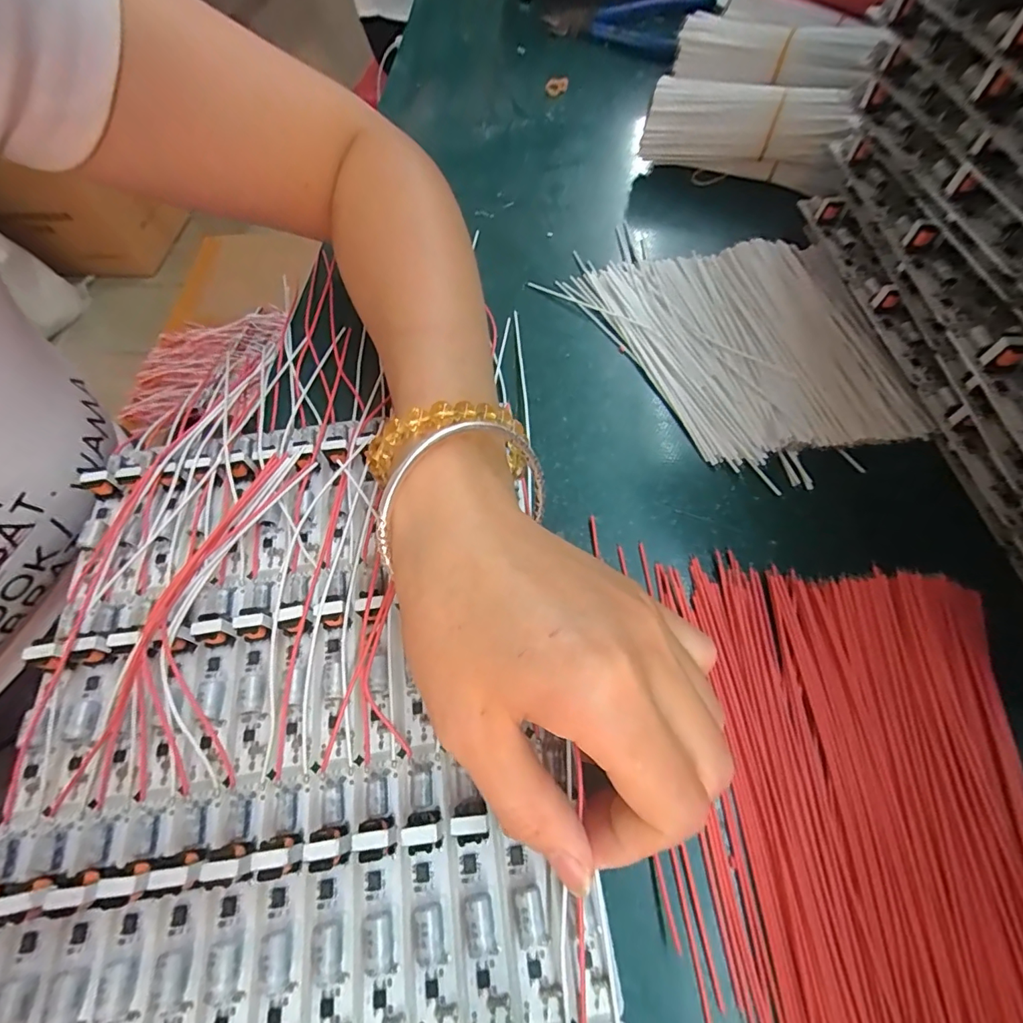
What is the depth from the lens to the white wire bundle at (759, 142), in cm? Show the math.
Opposite edges: (652, 96), (847, 135)
True size across the line of sight ≈ 11.9 cm
Size in pixels = √((847 - 652)² + (135 - 96)²) = 199 px
Focal length ≈ 480 px
Depth = focal length · true size / size in pixels = 480 · 11.9 / 199 = 28.7 cm
